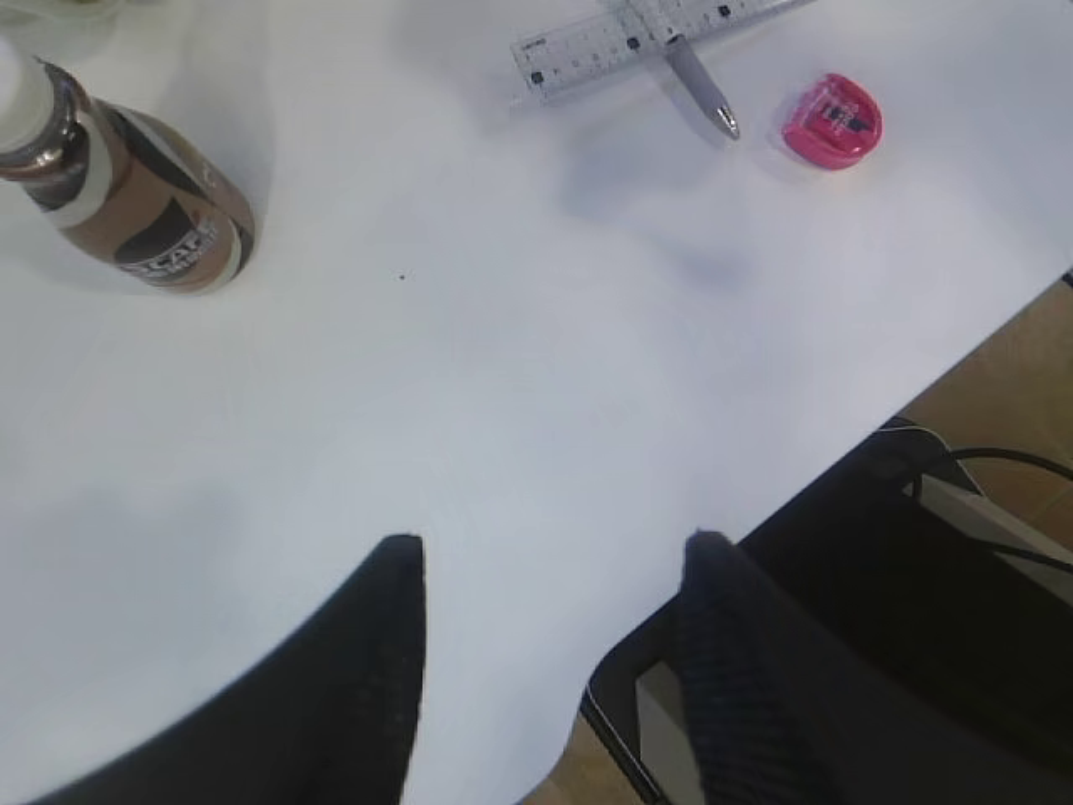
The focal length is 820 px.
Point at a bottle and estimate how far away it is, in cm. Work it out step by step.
Position in the image: (131, 193)
Edges: (74, 242), (142, 115)
Size in the image = sqrt((142 - 74)^2 + (242 - 115)^2) = 144 px
Actual size: about 5.1 cm
Depth = focal length * actual size / size in the image = 820 * 5.1 / 144 = 29.0 cm
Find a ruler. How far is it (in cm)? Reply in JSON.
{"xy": [560, 59], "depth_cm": 39.8}
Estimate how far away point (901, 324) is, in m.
0.391
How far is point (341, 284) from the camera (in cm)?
38.4
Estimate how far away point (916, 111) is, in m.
0.403
